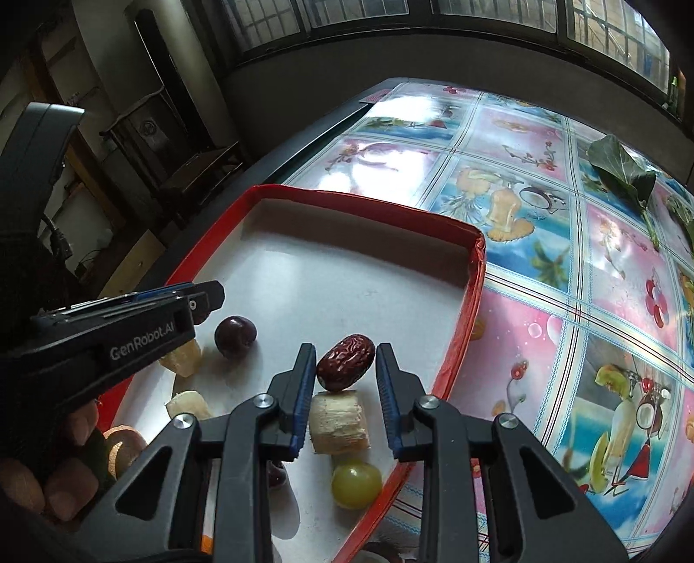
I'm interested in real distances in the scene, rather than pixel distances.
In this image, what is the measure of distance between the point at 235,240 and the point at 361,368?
6.73 inches

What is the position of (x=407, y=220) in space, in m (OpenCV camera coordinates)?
(0.043, -0.044, 0.173)

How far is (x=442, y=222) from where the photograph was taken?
157mm

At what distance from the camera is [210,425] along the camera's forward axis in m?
0.069

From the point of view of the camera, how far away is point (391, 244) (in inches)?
7.28

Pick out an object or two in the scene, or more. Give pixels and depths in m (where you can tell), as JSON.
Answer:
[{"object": "brown kiwi", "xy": [125, 446]}, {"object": "table", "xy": [564, 277], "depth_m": 0.144}, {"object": "dark plum", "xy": [235, 330], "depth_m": 0.150}, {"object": "green leaf", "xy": [625, 171]}, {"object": "green grape", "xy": [357, 484], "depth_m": 0.094}]

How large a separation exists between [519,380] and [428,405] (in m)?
0.086

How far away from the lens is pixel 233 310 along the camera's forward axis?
0.188 meters

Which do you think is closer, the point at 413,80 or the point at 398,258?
the point at 398,258

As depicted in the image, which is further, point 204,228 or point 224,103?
point 224,103

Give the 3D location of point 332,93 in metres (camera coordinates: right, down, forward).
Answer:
(-0.062, -0.999, 1.126)

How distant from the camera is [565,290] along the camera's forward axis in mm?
139

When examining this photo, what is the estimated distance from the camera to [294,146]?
31.7 centimetres

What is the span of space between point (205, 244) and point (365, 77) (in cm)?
124.5

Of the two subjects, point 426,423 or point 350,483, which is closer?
point 426,423

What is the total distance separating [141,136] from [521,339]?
1.684m

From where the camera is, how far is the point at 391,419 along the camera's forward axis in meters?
0.078

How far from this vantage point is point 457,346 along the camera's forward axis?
11.6 centimetres
